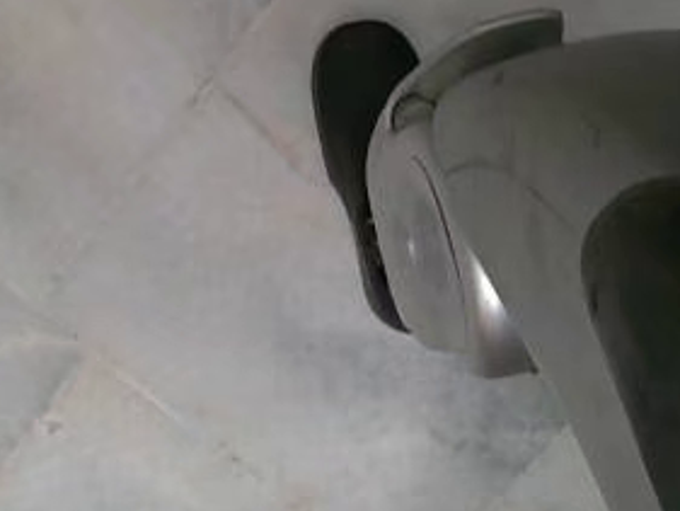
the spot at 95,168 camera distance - 58.5 centimetres.
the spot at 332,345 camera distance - 62.2 centimetres.
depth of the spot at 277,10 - 56.9 centimetres.
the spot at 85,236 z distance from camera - 59.5 centimetres.
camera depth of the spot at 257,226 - 60.0 centimetres.
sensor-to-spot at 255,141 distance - 58.7 centimetres.
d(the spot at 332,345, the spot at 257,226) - 8.9 centimetres.
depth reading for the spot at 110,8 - 56.2 centimetres.
